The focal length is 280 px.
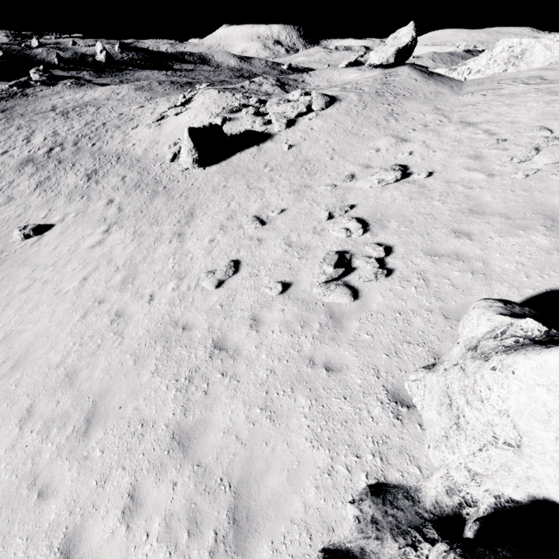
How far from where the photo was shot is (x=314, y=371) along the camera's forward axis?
576 cm

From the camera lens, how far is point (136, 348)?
770 centimetres

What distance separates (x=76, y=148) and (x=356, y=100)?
75.5 feet

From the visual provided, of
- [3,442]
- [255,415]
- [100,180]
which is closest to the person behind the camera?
[255,415]

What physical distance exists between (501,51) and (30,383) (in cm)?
3234

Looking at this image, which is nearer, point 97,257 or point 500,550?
point 500,550

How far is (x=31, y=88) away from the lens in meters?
41.3

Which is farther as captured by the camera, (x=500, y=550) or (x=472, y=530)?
(x=472, y=530)

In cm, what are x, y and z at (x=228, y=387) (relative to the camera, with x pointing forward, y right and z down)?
(605, -111, 233)

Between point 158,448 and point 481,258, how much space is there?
8.28 metres

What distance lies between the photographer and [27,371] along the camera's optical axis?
26.5ft

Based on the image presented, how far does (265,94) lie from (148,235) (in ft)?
63.3

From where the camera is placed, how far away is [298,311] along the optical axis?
281 inches

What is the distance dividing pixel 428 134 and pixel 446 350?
12.6 m

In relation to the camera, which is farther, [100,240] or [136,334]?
[100,240]

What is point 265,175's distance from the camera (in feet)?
48.1

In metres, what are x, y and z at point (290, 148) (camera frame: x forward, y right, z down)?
(16.42, 0.64, -7.67)

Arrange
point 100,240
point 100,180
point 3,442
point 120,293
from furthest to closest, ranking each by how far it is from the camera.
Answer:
point 100,180 > point 100,240 > point 120,293 > point 3,442

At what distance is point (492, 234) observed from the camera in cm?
724

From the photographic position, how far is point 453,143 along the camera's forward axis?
12148mm

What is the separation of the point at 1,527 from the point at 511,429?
8358 millimetres

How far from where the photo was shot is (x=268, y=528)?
408cm

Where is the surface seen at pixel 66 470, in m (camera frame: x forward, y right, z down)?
(5.59, -4.25, 3.81)
